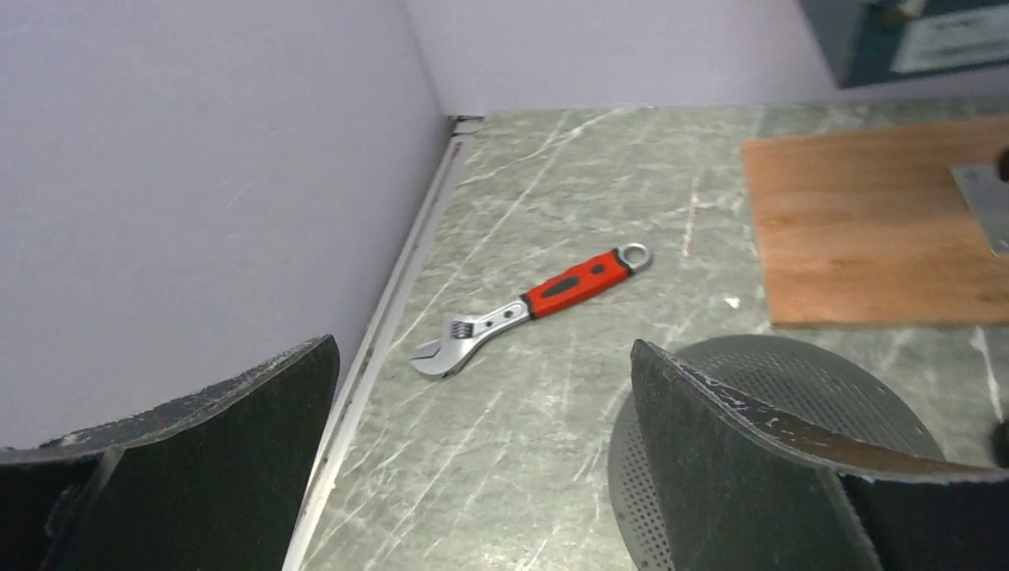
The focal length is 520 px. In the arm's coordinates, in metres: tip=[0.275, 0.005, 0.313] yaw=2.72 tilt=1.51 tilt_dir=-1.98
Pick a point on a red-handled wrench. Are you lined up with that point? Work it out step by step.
Red-handled wrench: pixel (439, 357)
Spot straight below the gripper: (576, 540)
Offset right in the image ≈ -0.118 m
Offset up in the image ≈ 0.161 m
Image right, in the arm's axes = (cos(yaw), sin(yaw)) = (cos(2.72), sin(2.72)) = (-0.912, 0.409)
Image up, in the arm's axes = (-sin(yaw), cos(yaw)) = (-0.409, -0.912)
Move = offset right × image right + offset up × image up = -0.118 × (-0.912, 0.409) + 0.161 × (-0.409, -0.912) = (0.042, -0.195) m
Target = tip + move = (0.275, 0.005) + (0.042, -0.195) = (0.317, -0.190) m
Distance to move = √(0.042² + (-0.195)²) = 0.199 m
Lined up (within 0.02 m)? 0.199 ≥ 0.02, so no
